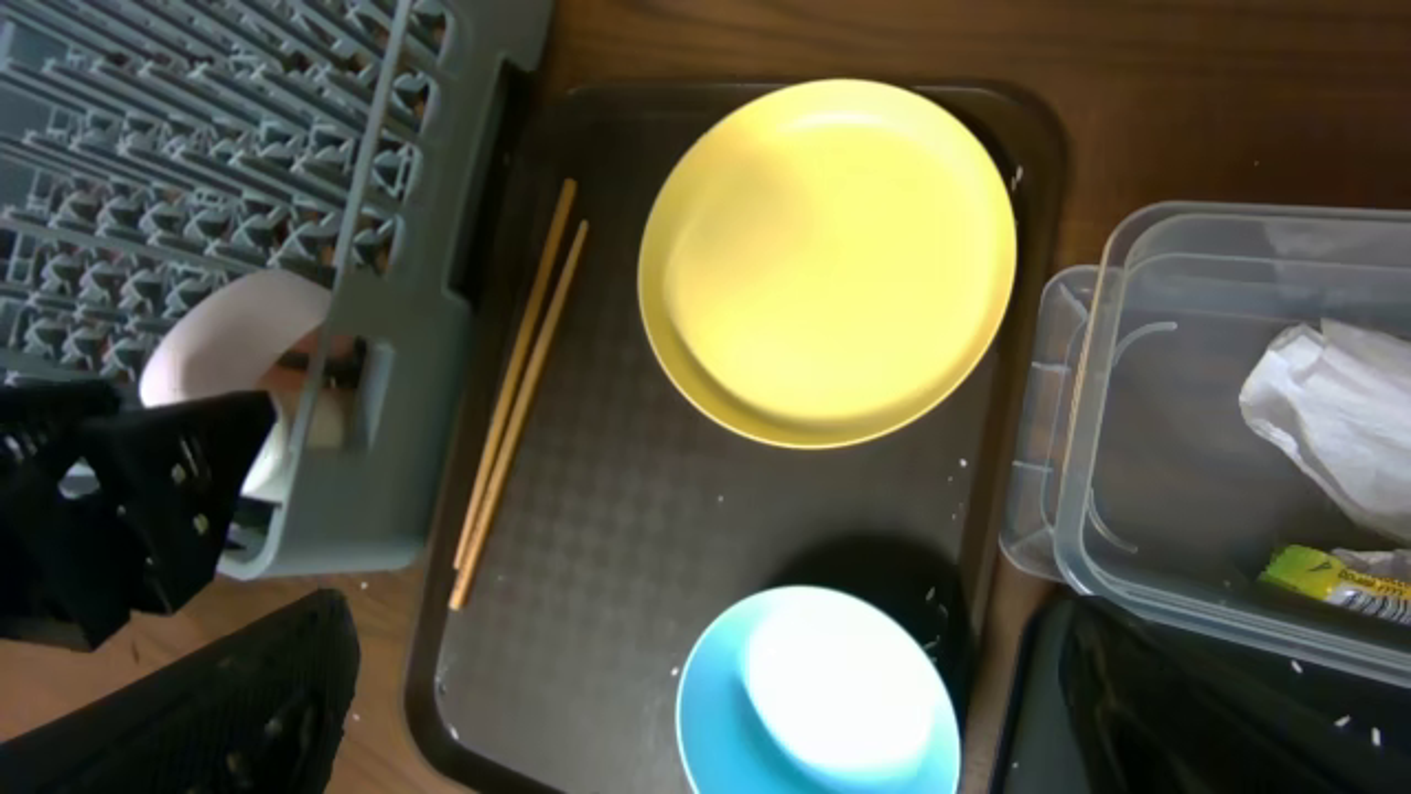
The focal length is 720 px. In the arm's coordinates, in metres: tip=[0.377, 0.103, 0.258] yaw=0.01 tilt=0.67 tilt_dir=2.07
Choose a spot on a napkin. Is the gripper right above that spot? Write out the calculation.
Napkin: at (1323, 398)
Going straight down, the gripper lands at: (900, 548)
Error right in the picture ≈ 0.164 m
Error up in the picture ≈ 0.061 m
Picture right, in the arm's axes = (cos(yaw), sin(yaw)) = (cos(0.01), sin(0.01)) = (1.000, 0.010)
Picture up, in the arm's axes = (-sin(yaw), cos(yaw)) = (-0.010, 1.000)
Move = error right * picture right + error up * picture up = 0.164 * (1.000, 0.010) + 0.061 * (-0.010, 1.000) = (0.163, 0.063) m
Target = tip + move = (0.377, 0.103) + (0.163, 0.063) = (0.540, 0.166) m
Length of the move = sqrt(0.163^2 + 0.063^2) = 0.175 m
Lined up (within 0.02 m)? 0.175 >= 0.02, so no
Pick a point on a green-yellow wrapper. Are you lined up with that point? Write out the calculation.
Green-yellow wrapper: at (1343, 576)
Going straight down, the gripper lands at: (900, 548)
Error right in the picture ≈ 0.160 m
Error up in the picture ≈ -0.006 m
Picture right, in the arm's axes = (cos(yaw), sin(yaw)) = (cos(0.01), sin(0.01)) = (1.000, 0.010)
Picture up, in the arm's axes = (-sin(yaw), cos(yaw)) = (-0.010, 1.000)
Move = error right * picture right + error up * picture up = 0.160 * (1.000, 0.010) + (-0.006) * (-0.010, 1.000) = (0.160, -0.004) m
Target = tip + move = (0.377, 0.103) + (0.160, -0.004) = (0.537, 0.099) m
Length of the move = sqrt(0.160^2 + (-0.004)^2) = 0.160 m
Lined up (within 0.02 m)? 0.160 >= 0.02, so no
